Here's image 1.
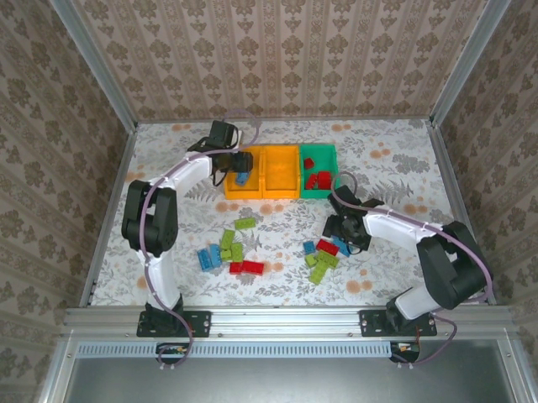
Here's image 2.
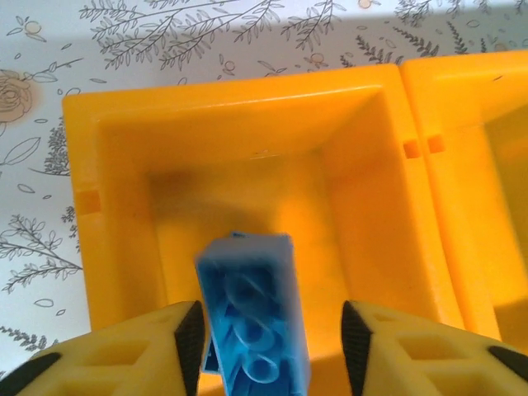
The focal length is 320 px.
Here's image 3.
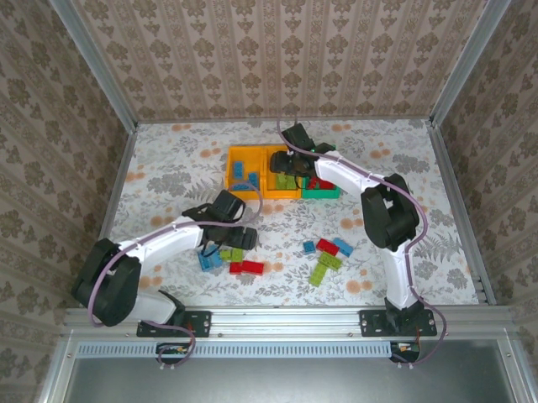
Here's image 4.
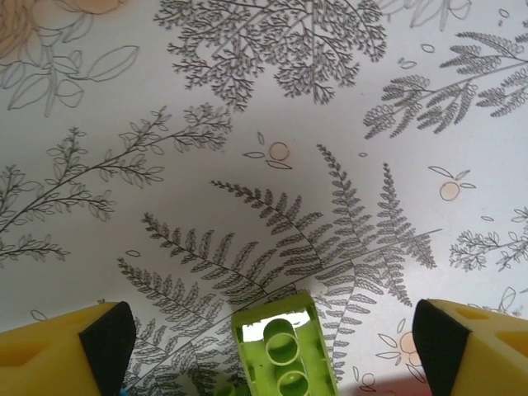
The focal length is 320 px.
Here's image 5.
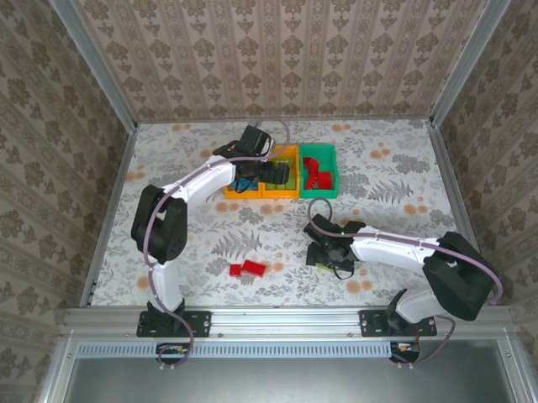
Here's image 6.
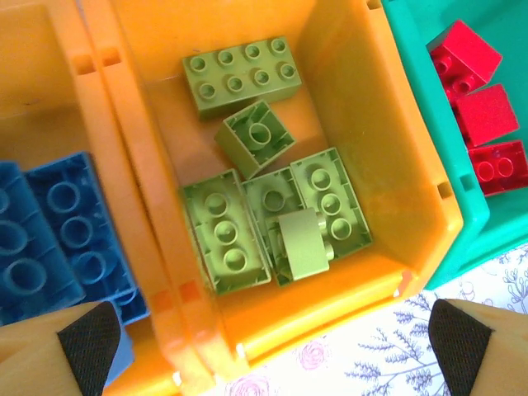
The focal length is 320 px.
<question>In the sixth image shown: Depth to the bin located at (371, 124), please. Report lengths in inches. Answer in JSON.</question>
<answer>{"estimate_in": 6}</answer>
